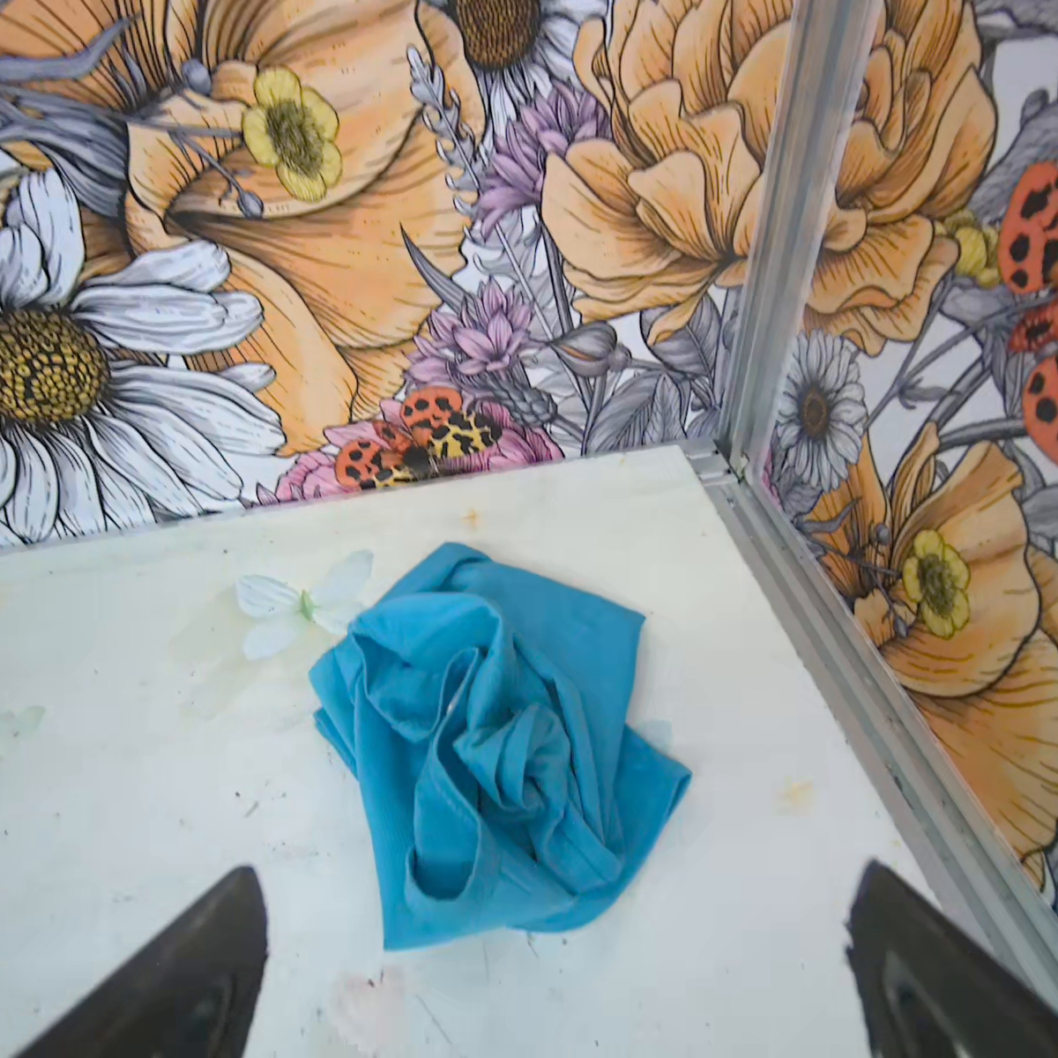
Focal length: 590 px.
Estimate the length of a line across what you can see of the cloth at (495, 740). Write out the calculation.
Physical size ≈ 15.7 cm
Edge pixels: (357, 782), (631, 699)
Size in the image = √((631 − 357)² + (782 − 699)²) = 286 px
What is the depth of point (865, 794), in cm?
33.6
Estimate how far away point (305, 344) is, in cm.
46.1
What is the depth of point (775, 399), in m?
0.539
